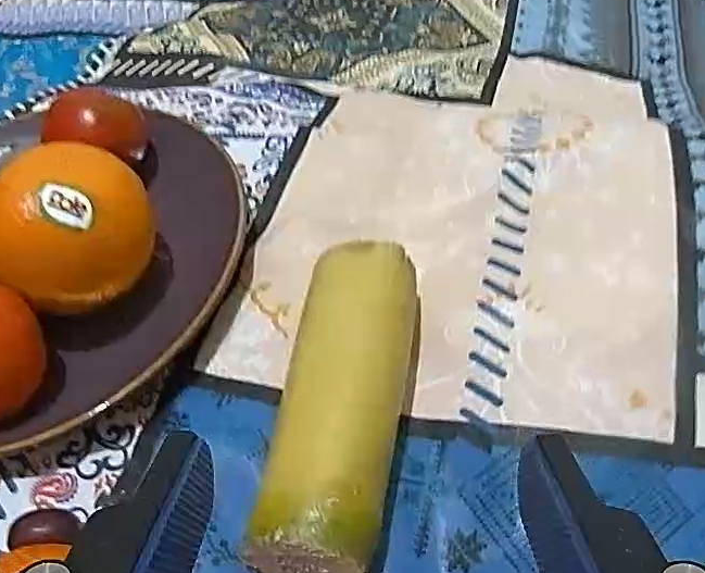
the point at 75,42 camera distance (cm): 48.8
the point at 486,99 depth from viewpoint (cm): 36.0
line length the point at 338,161 to the point at 382,141 (cm): 2.2
sensor-to-point at 451,214 distance (cm): 25.7
proximity winner the point at 338,161 vs the point at 335,422: point at 335,422
depth to the point at 382,141 (cm): 29.7
the point at 655,214 camera distance (cm): 23.1
